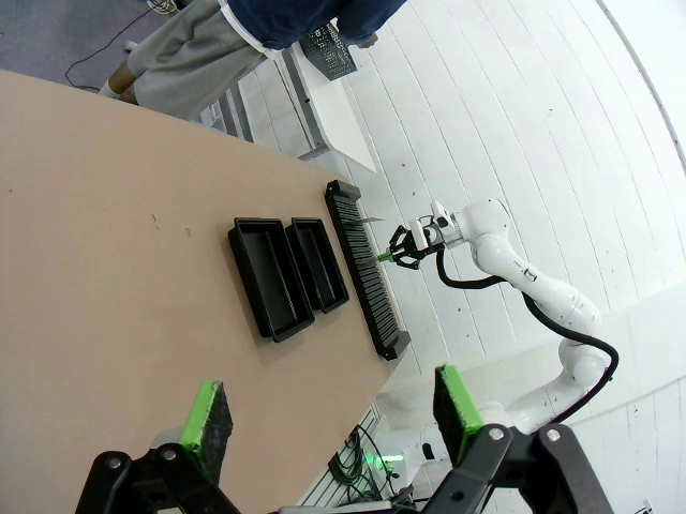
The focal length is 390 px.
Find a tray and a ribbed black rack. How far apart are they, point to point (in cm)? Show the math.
Tray: at (270, 275), depth ≈ 63.1 cm
Ribbed black rack: at (391, 339), depth ≈ 99.8 cm
Gap across the image ≈ 30.8 cm
Depth gap = 99.8 - 63.1 = 36.7 cm
Distance = √(gap across the image² + depth gap²) = √(30.8² + 36.7²) = 47.9 cm
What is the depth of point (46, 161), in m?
0.301
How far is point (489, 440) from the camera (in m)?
0.092
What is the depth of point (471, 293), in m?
2.034
